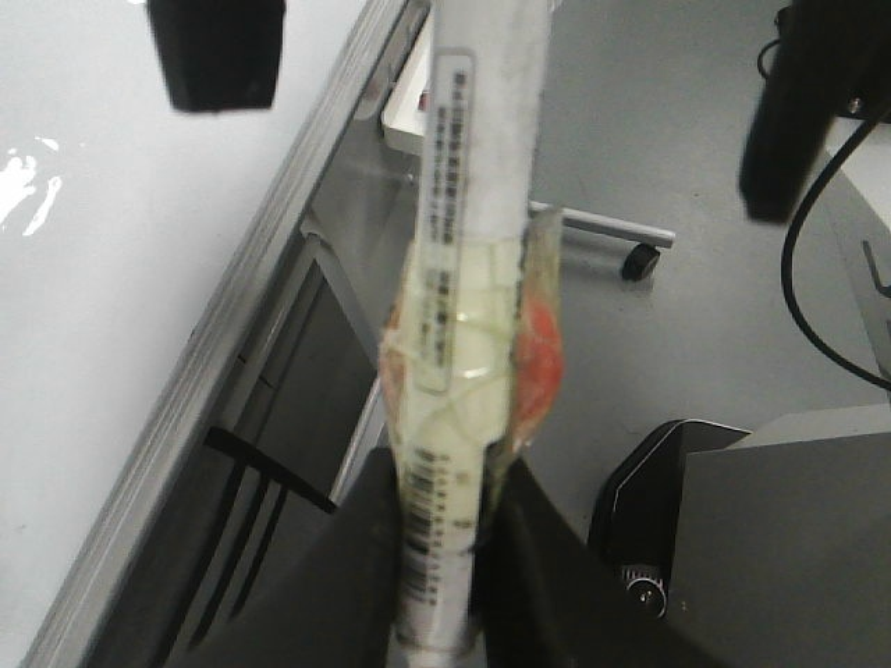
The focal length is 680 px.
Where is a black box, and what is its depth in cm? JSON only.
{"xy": [780, 544], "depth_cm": 61.8}
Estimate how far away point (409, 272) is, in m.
0.090
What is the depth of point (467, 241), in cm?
8.5
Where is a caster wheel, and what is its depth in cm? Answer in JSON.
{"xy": [641, 256], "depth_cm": 117.3}
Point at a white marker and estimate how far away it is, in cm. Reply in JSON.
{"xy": [467, 279], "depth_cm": 8.7}
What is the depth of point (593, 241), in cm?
123.3
